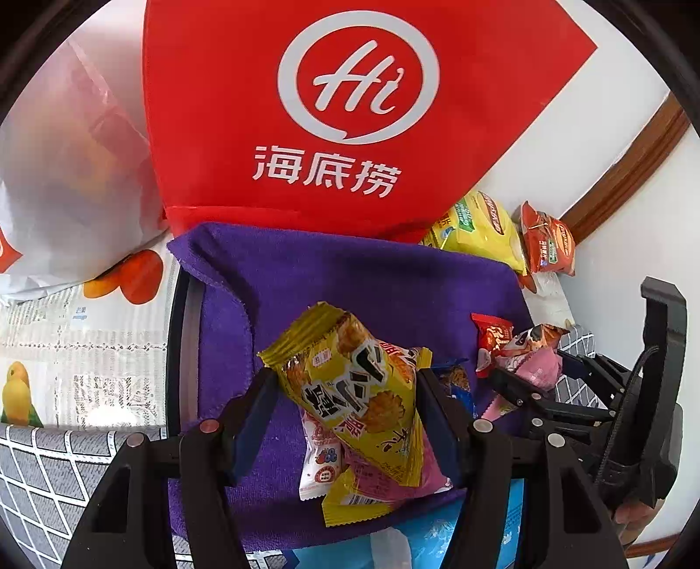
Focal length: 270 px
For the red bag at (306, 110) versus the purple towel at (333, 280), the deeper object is the purple towel.
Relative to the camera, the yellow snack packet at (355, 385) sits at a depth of 92 mm.
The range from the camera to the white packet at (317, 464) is 141 mm.
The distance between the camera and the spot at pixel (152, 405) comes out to 139 mm.
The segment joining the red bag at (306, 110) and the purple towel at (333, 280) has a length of 135 mm.
